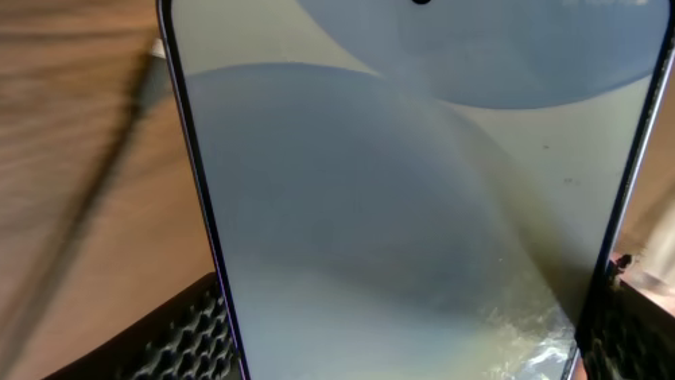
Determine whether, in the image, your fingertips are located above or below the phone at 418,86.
Below.

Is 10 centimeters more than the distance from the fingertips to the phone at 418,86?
Yes.

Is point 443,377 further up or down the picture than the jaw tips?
Down.

